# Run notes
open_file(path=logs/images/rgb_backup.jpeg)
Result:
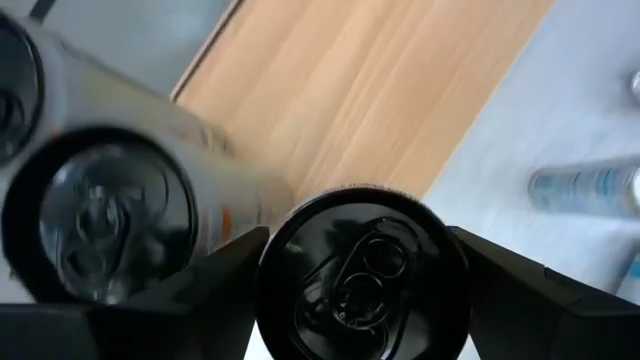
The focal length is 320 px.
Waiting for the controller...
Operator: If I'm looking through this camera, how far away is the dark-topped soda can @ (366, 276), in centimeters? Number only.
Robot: 9
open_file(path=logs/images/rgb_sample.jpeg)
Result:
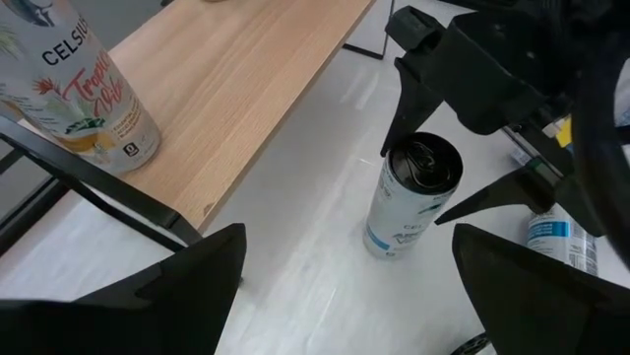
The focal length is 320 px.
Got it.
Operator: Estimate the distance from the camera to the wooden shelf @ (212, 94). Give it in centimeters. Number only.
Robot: 28
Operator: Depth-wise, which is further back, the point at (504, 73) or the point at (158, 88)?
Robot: point at (158, 88)
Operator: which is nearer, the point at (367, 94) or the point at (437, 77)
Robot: point at (437, 77)
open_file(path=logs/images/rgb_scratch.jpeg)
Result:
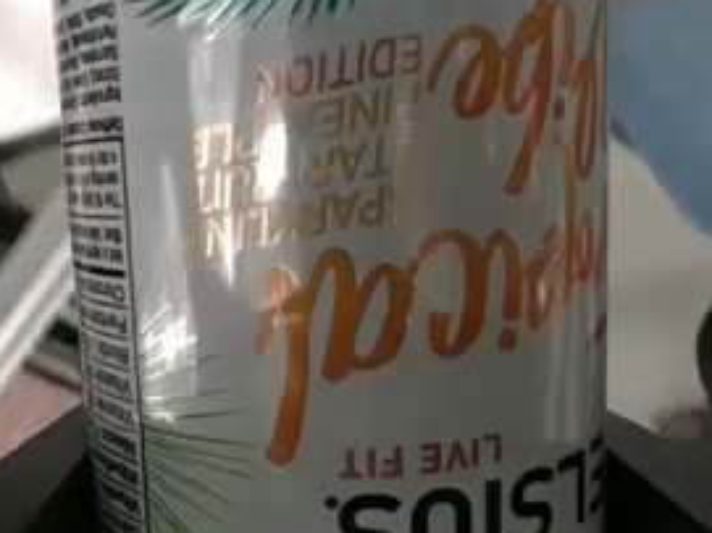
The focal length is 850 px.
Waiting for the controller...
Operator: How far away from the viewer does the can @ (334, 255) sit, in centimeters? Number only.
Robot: 7
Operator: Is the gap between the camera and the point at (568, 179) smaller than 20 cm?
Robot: Yes
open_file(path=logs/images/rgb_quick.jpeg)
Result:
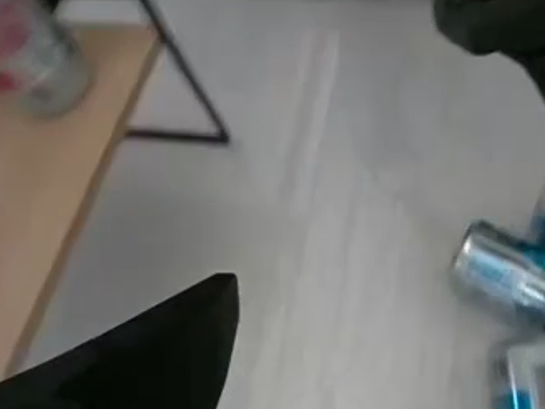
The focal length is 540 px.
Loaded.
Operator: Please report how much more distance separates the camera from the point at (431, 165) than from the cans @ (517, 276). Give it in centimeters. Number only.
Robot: 10
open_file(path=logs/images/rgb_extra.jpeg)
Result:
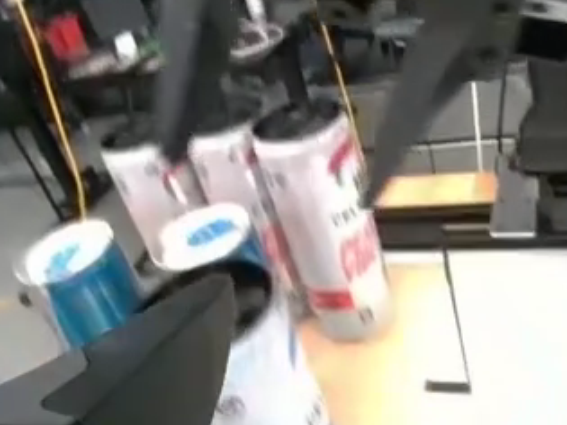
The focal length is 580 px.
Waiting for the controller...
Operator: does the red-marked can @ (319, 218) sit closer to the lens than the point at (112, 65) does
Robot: Yes
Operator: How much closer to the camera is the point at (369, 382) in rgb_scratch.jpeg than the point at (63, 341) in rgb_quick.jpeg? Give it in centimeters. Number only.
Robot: 39
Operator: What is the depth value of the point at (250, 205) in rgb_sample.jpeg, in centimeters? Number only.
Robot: 39
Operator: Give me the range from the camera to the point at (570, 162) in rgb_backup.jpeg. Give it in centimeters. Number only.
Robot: 37
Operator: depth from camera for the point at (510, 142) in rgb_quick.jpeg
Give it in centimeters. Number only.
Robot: 44
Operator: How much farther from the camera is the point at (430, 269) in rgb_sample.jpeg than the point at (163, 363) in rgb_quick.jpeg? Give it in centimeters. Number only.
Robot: 27
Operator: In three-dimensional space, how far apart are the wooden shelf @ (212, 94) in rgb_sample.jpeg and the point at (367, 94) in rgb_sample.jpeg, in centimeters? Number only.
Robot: 27
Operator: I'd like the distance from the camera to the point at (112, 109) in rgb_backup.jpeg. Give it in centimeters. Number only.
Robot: 11
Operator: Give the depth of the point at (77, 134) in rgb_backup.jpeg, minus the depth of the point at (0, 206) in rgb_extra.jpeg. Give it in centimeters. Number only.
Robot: -316
